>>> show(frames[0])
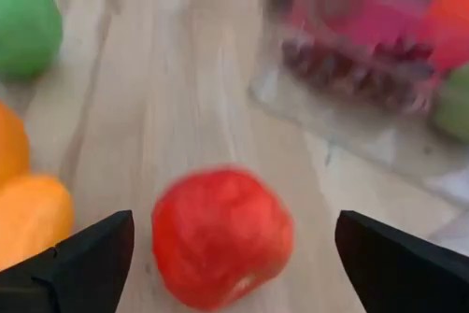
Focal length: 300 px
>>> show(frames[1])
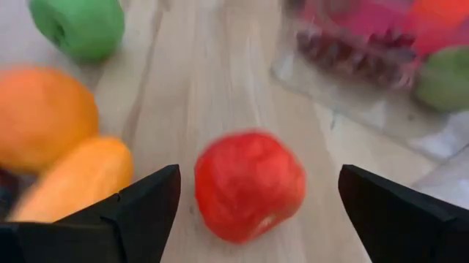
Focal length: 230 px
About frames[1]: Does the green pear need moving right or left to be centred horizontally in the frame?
Left
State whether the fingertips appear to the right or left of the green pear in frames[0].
Left
